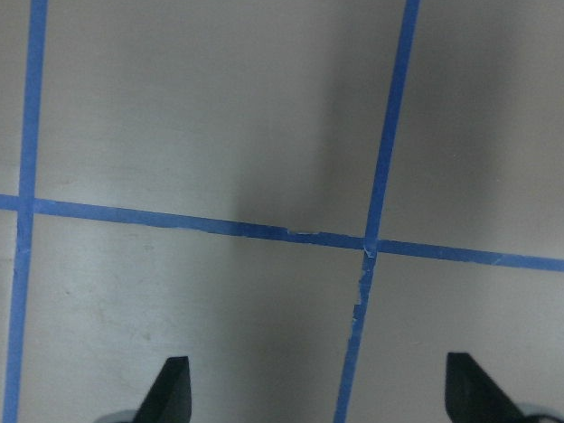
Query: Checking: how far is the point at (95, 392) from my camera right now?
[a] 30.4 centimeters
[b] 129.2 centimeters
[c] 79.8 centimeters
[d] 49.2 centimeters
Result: [a]
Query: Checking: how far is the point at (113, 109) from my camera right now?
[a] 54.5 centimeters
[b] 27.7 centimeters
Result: [b]
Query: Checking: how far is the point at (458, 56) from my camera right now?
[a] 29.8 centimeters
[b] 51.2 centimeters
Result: [a]
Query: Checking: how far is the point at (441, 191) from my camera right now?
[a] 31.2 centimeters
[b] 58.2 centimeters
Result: [a]
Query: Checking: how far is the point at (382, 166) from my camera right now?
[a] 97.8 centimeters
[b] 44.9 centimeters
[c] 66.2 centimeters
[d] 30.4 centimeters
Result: [d]
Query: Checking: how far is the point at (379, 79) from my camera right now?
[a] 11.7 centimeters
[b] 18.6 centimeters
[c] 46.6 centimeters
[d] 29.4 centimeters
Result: [d]
